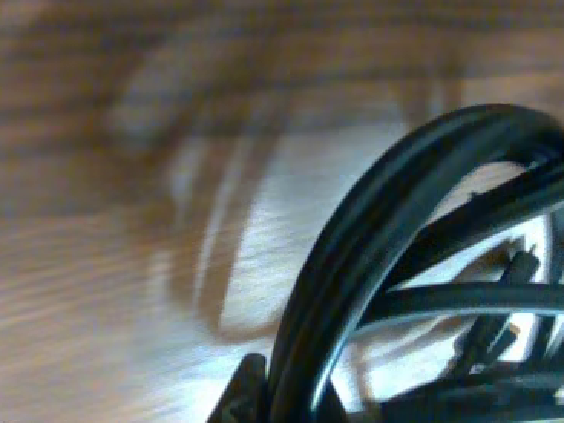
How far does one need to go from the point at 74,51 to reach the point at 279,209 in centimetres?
5.4

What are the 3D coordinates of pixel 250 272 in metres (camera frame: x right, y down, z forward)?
(-0.007, 0.014, 0.118)

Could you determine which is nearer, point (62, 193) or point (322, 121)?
point (62, 193)

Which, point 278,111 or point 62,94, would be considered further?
point 278,111

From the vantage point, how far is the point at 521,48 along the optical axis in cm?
12.8

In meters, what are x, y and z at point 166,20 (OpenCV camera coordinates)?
(-0.019, -0.031, 0.080)

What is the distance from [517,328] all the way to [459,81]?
109 mm

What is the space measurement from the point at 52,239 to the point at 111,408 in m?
0.049

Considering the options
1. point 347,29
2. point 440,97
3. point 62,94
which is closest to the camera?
point 62,94

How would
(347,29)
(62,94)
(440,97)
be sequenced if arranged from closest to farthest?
1. (62,94)
2. (347,29)
3. (440,97)

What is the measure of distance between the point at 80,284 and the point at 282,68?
0.186ft

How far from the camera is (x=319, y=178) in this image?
4.51 inches

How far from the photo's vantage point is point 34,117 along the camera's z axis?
77 mm

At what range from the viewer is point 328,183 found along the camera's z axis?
0.382 ft

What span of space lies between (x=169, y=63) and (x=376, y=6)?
0.145ft

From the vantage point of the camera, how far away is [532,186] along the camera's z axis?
4.18 inches

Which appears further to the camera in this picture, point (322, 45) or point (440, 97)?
point (440, 97)

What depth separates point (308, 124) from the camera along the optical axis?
0.105 metres

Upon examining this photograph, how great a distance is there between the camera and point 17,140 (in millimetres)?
78

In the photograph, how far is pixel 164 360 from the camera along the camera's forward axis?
0.118 meters

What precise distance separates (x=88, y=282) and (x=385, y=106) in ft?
0.243

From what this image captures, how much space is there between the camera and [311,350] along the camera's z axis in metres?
0.081

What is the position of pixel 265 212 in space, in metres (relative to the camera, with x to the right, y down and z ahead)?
(-0.004, 0.000, 0.111)
